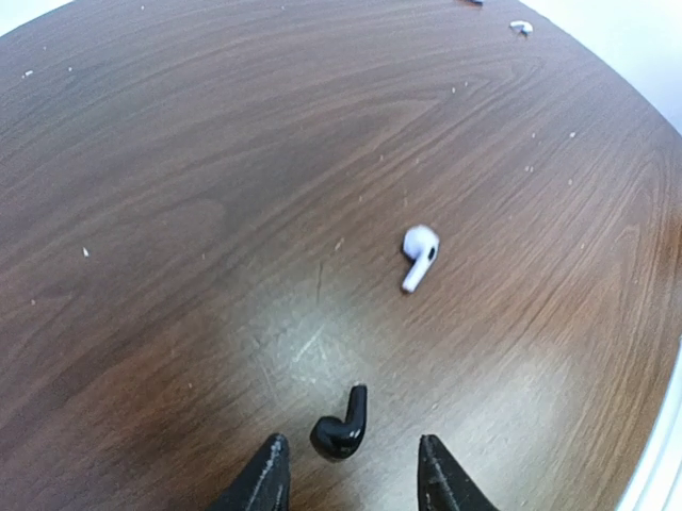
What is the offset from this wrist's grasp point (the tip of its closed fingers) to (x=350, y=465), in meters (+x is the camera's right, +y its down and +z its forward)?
(-0.001, 0.027, 0.035)

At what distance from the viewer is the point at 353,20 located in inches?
11.65

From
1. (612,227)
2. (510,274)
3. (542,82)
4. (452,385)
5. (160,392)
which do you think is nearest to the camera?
(160,392)

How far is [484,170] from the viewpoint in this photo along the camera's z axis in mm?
220

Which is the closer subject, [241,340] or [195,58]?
[241,340]

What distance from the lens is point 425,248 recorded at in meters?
0.17

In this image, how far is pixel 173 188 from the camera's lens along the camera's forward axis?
173mm

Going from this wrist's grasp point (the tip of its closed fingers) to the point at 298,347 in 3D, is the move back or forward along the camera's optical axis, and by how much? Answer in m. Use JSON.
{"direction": "forward", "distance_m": 0.055}

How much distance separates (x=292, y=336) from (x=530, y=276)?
0.14 meters

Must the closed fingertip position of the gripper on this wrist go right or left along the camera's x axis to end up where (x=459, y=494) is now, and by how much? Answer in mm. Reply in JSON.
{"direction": "right", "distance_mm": 22}

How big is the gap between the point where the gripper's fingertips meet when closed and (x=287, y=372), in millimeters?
57

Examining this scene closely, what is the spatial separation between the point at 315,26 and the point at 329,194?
205mm

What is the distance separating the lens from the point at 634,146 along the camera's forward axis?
30.6cm

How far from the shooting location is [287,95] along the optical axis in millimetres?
221

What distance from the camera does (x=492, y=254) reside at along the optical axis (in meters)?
0.19

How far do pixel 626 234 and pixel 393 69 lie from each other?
230 mm

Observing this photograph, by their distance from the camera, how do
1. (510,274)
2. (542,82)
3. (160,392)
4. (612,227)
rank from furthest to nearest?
(542,82) > (612,227) > (510,274) > (160,392)

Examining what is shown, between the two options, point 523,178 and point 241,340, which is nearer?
point 241,340

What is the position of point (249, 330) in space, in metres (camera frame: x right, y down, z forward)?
(-0.043, 0.027, 0.147)

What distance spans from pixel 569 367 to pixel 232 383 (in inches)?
6.67

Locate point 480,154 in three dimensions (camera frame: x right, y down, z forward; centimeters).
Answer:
(8.9, -7.7, 22.8)

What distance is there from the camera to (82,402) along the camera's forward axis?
11.7 centimetres

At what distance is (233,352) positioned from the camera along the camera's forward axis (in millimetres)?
142

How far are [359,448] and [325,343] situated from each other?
47 mm

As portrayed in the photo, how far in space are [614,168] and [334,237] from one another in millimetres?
285

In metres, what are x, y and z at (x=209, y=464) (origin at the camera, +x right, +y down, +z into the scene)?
(-0.055, 0.078, 0.119)

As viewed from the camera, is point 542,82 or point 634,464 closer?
point 634,464
